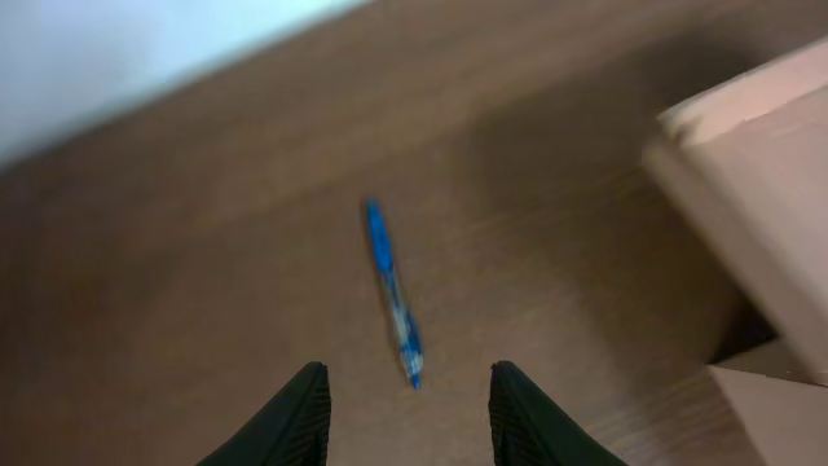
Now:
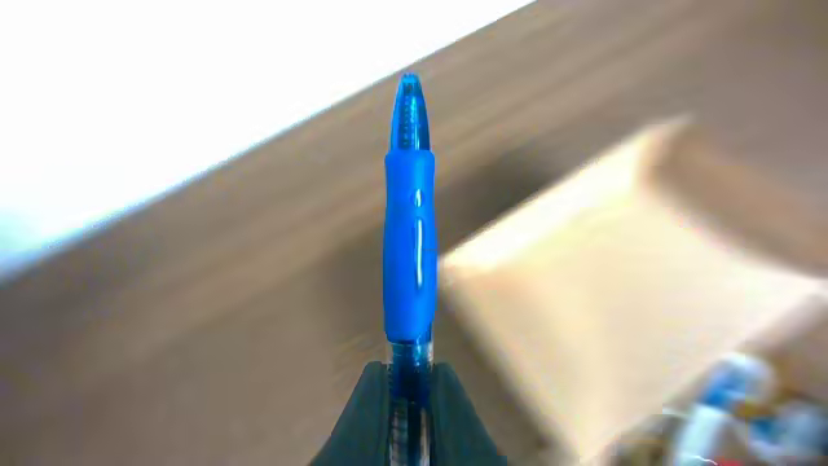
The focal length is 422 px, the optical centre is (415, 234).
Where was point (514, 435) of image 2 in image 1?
[671, 345]
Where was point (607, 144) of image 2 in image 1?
out of view
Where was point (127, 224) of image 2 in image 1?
[237, 63]
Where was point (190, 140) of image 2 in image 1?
out of view
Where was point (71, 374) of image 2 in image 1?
[180, 216]
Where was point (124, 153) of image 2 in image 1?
out of view
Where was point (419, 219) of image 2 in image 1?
moved
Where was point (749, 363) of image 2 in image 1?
out of view
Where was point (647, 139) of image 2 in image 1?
out of view
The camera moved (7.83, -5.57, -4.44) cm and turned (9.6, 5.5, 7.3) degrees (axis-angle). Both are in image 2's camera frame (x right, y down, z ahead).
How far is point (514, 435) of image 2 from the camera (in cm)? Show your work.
Same point in image 1: (671, 345)
Lens distortion: small
With the camera's turn undone = (671, 345) rotated by (-9.6, -5.5, -7.3) degrees = (646, 384)
Parallax in x = 646 − 514 = 132 px
Pixels from centre = 646 − 415 = 231 px
Depth = (focal length × move right − pixels from centre × move ahead) ÷ parallax = (422 × 7.83 − 231 × (-4.44)) ÷ 132 = (3304.26 − (-1025.64)) ÷ 132 = 4329.9 ÷ 132 = 32.8 cm
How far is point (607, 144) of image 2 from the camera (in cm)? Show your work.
Same point in image 1: out of view, so can't triangulate
Depth ≈ 40.1 cm
